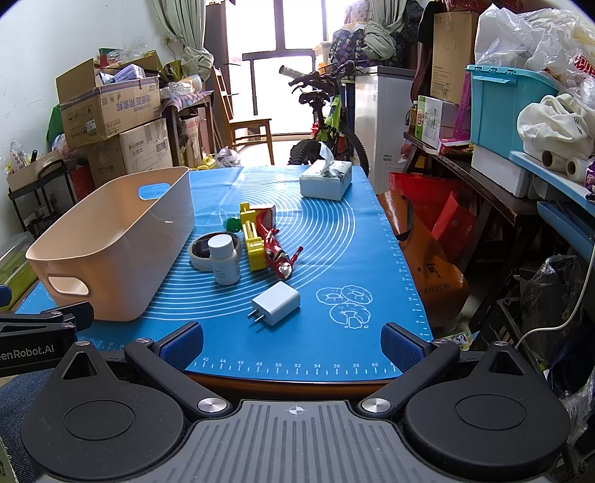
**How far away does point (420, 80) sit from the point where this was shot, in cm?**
Estimated at 105.4 cm.

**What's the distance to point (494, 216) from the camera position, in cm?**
It's 64.3 cm away.

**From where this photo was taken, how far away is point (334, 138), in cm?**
The depth is 115.7 cm.

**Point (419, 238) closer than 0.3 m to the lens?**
no

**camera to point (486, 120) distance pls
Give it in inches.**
Roughly 24.0 in from the viewpoint.

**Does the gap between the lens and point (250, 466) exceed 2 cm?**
yes

